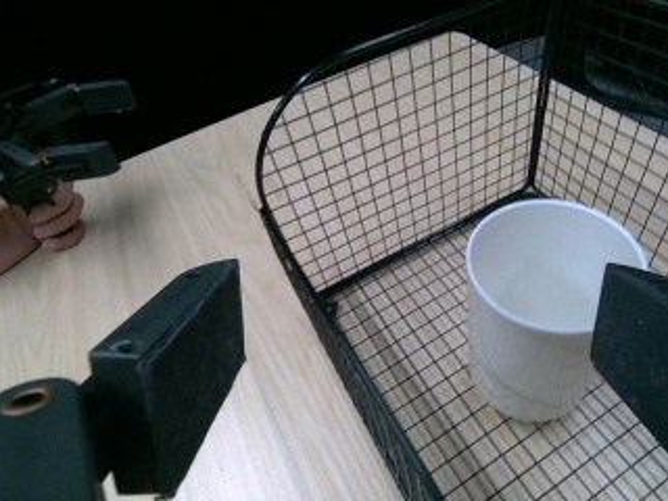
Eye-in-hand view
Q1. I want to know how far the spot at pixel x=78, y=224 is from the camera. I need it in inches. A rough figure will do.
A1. Around 17 inches

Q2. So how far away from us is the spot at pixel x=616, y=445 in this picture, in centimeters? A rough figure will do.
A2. Around 22 centimeters

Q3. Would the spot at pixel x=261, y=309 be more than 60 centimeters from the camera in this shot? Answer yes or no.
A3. No

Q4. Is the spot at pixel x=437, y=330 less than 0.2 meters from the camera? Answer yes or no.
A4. No

